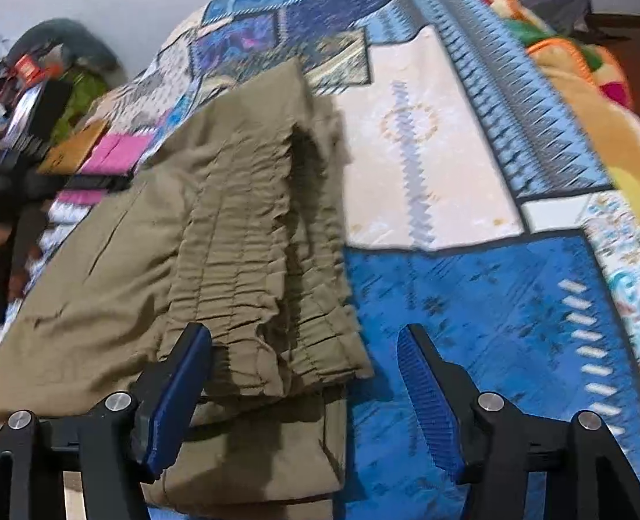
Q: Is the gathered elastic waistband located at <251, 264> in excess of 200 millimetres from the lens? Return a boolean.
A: false
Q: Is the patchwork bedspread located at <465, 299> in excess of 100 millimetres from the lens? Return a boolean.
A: true
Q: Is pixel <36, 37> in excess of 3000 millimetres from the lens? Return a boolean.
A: false
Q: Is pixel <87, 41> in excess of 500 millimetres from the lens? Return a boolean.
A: true
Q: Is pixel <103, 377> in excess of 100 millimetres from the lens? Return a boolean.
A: true
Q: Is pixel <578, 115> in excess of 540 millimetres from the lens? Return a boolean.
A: false
